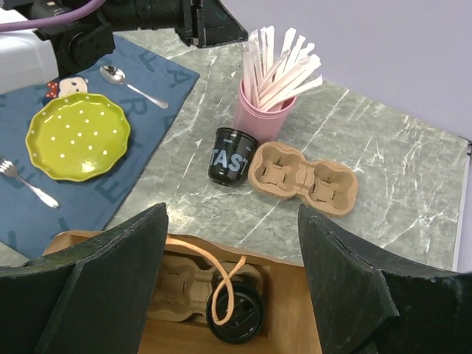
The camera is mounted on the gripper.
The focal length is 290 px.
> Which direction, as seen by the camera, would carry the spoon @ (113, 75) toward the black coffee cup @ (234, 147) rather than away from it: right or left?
right
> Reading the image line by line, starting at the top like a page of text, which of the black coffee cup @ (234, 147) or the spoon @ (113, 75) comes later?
the black coffee cup
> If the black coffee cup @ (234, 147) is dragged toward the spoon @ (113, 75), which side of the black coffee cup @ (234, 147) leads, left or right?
left
